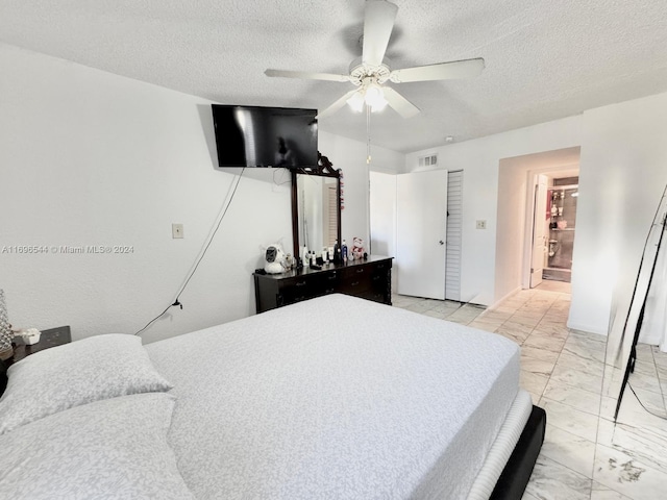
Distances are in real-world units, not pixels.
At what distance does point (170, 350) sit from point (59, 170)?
142cm

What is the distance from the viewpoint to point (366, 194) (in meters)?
3.76

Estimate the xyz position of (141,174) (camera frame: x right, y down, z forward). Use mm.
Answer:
(-1398, -550, 2064)

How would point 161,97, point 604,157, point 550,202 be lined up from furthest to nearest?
point 550,202
point 604,157
point 161,97

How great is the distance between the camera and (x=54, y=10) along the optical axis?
4.50 feet

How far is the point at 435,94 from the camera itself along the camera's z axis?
7.49 ft

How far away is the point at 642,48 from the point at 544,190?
3.60 meters

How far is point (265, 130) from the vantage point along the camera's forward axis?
93.4 inches

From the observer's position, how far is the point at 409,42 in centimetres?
162

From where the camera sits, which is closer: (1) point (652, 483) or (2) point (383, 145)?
(1) point (652, 483)

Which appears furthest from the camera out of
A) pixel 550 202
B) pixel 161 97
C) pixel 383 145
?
pixel 550 202

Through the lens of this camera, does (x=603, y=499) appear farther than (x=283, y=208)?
No

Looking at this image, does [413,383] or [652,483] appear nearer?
[413,383]

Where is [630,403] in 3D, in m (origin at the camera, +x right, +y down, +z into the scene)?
(1.95, 1.01, 1.86)

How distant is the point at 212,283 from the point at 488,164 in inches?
139

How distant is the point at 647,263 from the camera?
2602 millimetres

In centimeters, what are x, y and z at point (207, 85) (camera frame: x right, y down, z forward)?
(-94, -123, 213)

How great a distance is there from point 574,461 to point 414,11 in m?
2.39

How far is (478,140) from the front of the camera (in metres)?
3.66

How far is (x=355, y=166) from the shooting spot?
3.61 meters

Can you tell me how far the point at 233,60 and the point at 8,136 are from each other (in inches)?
53.5

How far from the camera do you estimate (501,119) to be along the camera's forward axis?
9.66 feet

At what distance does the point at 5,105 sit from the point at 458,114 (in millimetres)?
3303
